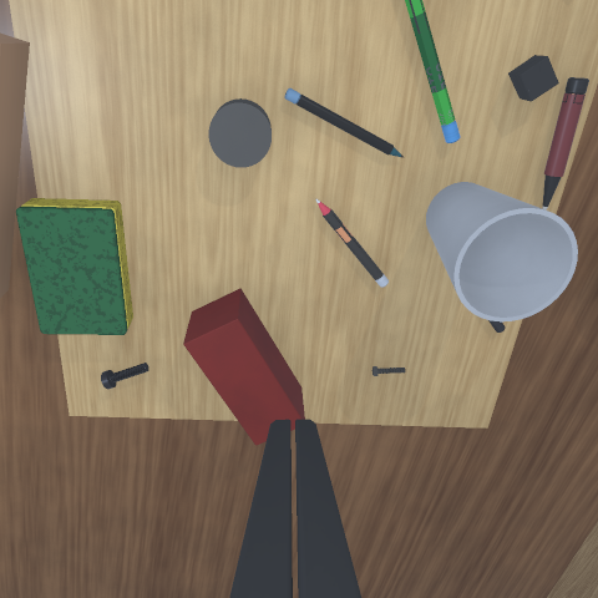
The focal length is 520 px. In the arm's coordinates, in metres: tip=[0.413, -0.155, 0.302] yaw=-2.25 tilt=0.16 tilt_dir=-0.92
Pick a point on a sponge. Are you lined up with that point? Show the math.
Sponge: at (77, 265)
Spot straight below the gripper: (273, 153)
Gap right in the picture ≈ -0.140 m
Gap up in the picture ≈ -0.070 m
Picture right, in the arm's axes = (cos(yaw), sin(yaw)) = (cos(-2.25), sin(-2.25)) = (-0.628, -0.778)
Picture up, in the arm's axes = (-sin(yaw), cos(yaw)) = (0.778, -0.628)
Move = gap right × picture right + gap up × picture up = -0.140 × (-0.628, -0.778) + (-0.070) × (0.778, -0.628) = (0.033, 0.153) m
Goal = tip + move = (0.413, -0.155) + (0.033, 0.153) = (0.446, -0.002) m
Distance to move = √(0.033² + 0.153²) = 0.157 m
Lined up (within 0.02 m)? 0.157 ≥ 0.02, so no
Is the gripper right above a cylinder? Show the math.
Cylinder: at (241, 133)
Spot straight below the gripper: (273, 153)
Gap right in the picture ≈ -0.020 m
Gap up in the picture ≈ 0.017 m
Picture right, in the arm's axes = (cos(yaw), sin(yaw)) = (cos(-2.25), sin(-2.25)) = (-0.628, -0.778)
Picture up, in the arm's axes = (-sin(yaw), cos(yaw)) = (0.778, -0.628)
Move = gap right × picture right + gap up × picture up = -0.020 × (-0.628, -0.778) + 0.017 × (0.778, -0.628) = (0.026, 0.005) m
Goal = tip + move = (0.413, -0.155) + (0.026, 0.005) = (0.439, -0.150) m
Distance to move = √(0.026² + 0.005²) = 0.026 m
Lined up (within 0.02 m)? 0.026 ≥ 0.02, so no
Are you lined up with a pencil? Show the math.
Pencil: at (432, 69)
Spot straight below the gripper: (273, 153)
Gap right in the picture ≈ 0.104 m
Gap up in the picture ≈ 0.053 m
Picture right, in the arm's axes = (cos(yaw), sin(yaw)) = (cos(-2.25), sin(-2.25)) = (-0.628, -0.778)
Picture up, in the arm's axes = (-sin(yaw), cos(yaw)) = (0.778, -0.628)
Move = gap right × picture right + gap up × picture up = 0.104 × (-0.628, -0.778) + 0.053 × (0.778, -0.628) = (-0.024, -0.114) m
Goal = tip + move = (0.413, -0.155) + (-0.024, -0.114) = (0.389, -0.269) m
Distance to move = √((-0.024)² + (-0.114)²) = 0.116 m
Lined up (within 0.02 m)? 0.116 ≥ 0.02, so no
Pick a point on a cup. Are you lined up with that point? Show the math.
Cup: at (502, 253)
Spot straight below the gripper: (273, 153)
Gap right in the picture ≈ 0.159 m
Gap up in the picture ≈ -0.065 m
Picture right, in the arm's axes = (cos(yaw), sin(yaw)) = (cos(-2.25), sin(-2.25)) = (-0.628, -0.778)
Picture up, in the arm's axes = (-sin(yaw), cos(yaw)) = (0.778, -0.628)
Move = gap right × picture right + gap up × picture up = 0.159 × (-0.628, -0.778) + (-0.065) × (0.778, -0.628) = (-0.150, -0.083) m
Goal = tip + move = (0.413, -0.155) + (-0.150, -0.083) = (0.263, -0.238) m
Distance to move = √((-0.150)² + (-0.083)²) = 0.171 m
Lined up (within 0.02 m)? 0.171 ≥ 0.02, so no
